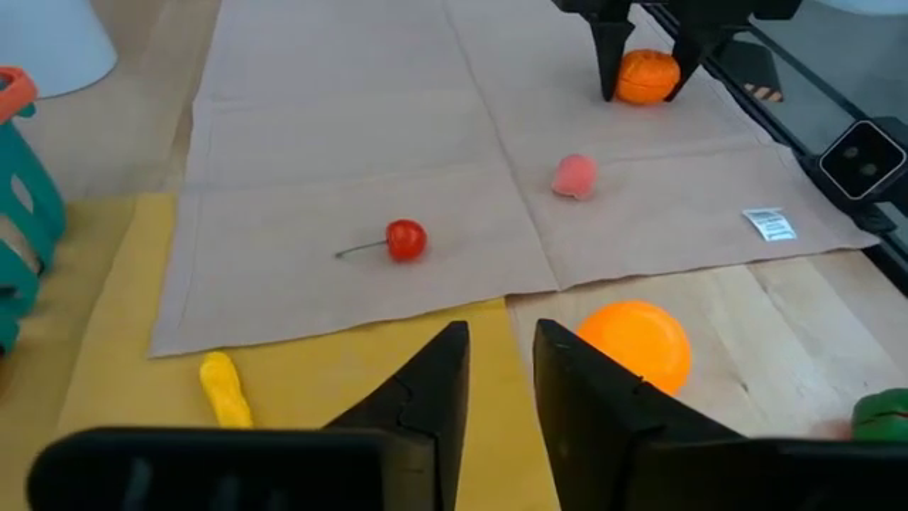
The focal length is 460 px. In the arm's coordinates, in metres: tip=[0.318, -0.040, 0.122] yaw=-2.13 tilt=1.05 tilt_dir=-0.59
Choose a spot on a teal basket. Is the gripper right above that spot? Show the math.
Teal basket: pixel (36, 212)
Where the gripper would land: (468, 485)
Error right in the image ≈ -0.235 m
Error up in the image ≈ 0.122 m
Image right, in the arm's axes = (cos(yaw), sin(yaw)) = (cos(-2.13), sin(-2.13)) = (-0.531, -0.848)
Image up, in the arm's axes = (-sin(yaw), cos(yaw)) = (0.848, -0.531)
Move = error right * image right + error up * image up = -0.235 * (-0.531, -0.848) + 0.122 * (0.848, -0.531) = (0.228, 0.134) m
Goal = tip + move = (0.318, -0.040) + (0.228, 0.134) = (0.546, 0.094) m
Distance to move = sqrt(0.228^2 + 0.134^2) = 0.264 m
Lined up (within 0.02 m)? 0.264 >= 0.02, so no
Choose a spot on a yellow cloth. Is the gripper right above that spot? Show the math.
Yellow cloth: pixel (307, 376)
Where the gripper would land: (468, 485)
Error right in the image ≈ -0.082 m
Error up in the image ≈ 0.050 m
Image right, in the arm's axes = (cos(yaw), sin(yaw)) = (cos(-2.13), sin(-2.13)) = (-0.531, -0.848)
Image up, in the arm's axes = (-sin(yaw), cos(yaw)) = (0.848, -0.531)
Move = error right * image right + error up * image up = -0.082 * (-0.531, -0.848) + 0.050 * (0.848, -0.531) = (0.086, 0.043) m
Goal = tip + move = (0.318, -0.040) + (0.086, 0.043) = (0.404, 0.003) m
Distance to move = sqrt(0.086^2 + 0.043^2) = 0.096 m
Lined up (within 0.02 m)? 0.096 >= 0.02, so no
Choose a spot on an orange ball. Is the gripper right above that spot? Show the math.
Orange ball: pixel (632, 331)
Where the gripper would land: (468, 485)
Error right in the image ≈ 0.075 m
Error up in the image ≈ 0.056 m
Image right, in the arm's axes = (cos(yaw), sin(yaw)) = (cos(-2.13), sin(-2.13)) = (-0.531, -0.848)
Image up, in the arm's axes = (-sin(yaw), cos(yaw)) = (0.848, -0.531)
Move = error right * image right + error up * image up = 0.075 * (-0.531, -0.848) + 0.056 * (0.848, -0.531) = (0.008, -0.093) m
Goal = tip + move = (0.318, -0.040) + (0.008, -0.093) = (0.326, -0.133) m
Distance to move = sqrt(0.008^2 + (-0.093)^2) = 0.093 m
Lined up (within 0.02 m)? 0.093 >= 0.02, so no
